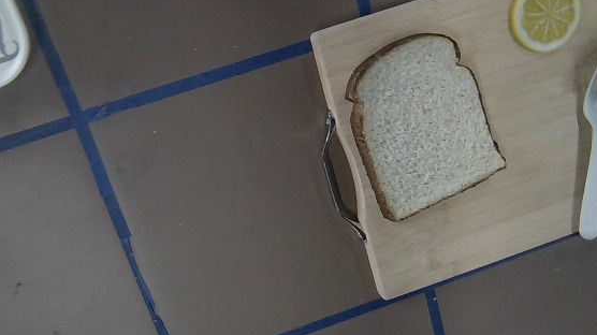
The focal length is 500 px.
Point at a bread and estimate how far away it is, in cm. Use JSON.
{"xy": [427, 147], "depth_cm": 40.8}
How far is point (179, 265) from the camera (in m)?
0.419
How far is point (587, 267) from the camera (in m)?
0.482
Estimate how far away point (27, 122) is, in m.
0.373
